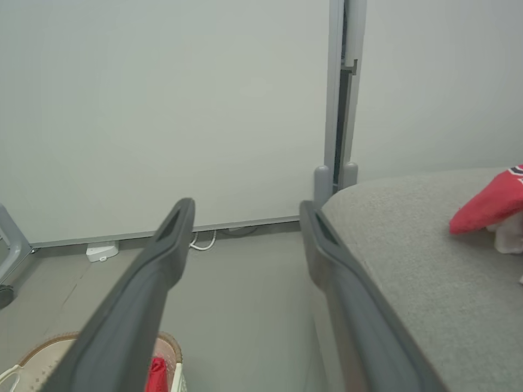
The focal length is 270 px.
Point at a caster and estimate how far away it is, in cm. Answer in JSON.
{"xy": [0, 298], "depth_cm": 72.0}
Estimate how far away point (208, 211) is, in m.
0.798
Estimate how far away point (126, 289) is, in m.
0.069
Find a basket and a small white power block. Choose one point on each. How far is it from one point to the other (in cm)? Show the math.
Basket: at (22, 379), depth: about 42.4 cm
Small white power block: at (102, 251), depth: about 85.6 cm
Offset across the image: about 15.8 cm
Depth offset = 85.6 - 42.4 = 43.2 cm
Total distance = sqrt(offset across the image^2 + depth offset^2) = sqrt(15.8^2 + 43.2^2) = 46.0 cm
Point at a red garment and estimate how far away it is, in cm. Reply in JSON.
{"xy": [160, 373], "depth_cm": 45.7}
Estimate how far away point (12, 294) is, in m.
0.750
